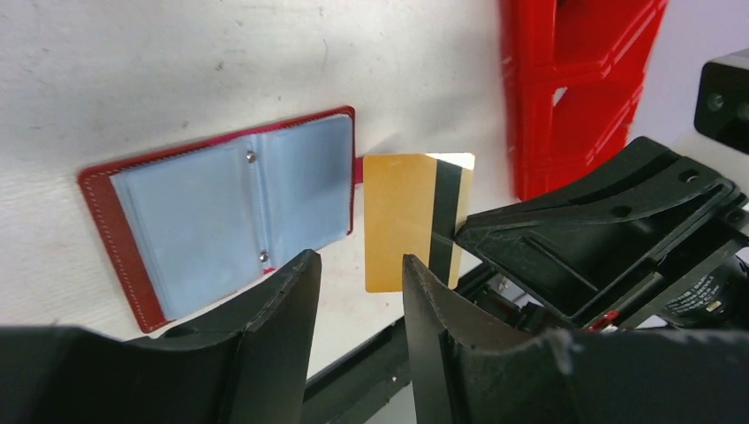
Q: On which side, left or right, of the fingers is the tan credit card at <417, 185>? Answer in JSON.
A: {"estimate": "right"}
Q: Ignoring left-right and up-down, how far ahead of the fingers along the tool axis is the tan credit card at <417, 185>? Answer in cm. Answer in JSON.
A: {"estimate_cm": 5.1}
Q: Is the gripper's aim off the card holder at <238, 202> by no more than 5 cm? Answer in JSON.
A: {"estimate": false}
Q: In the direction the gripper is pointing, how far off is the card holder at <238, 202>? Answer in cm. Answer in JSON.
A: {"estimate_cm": 6.3}
